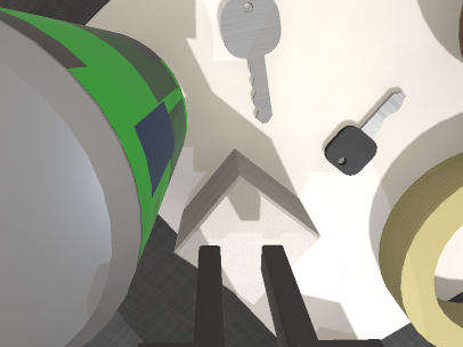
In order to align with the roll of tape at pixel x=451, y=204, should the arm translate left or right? right
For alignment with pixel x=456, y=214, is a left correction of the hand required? no
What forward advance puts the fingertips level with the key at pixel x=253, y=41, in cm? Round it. 5
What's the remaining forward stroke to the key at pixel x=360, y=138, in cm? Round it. 5
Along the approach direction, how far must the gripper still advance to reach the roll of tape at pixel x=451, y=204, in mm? 31
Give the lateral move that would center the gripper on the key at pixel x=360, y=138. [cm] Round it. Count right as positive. 6
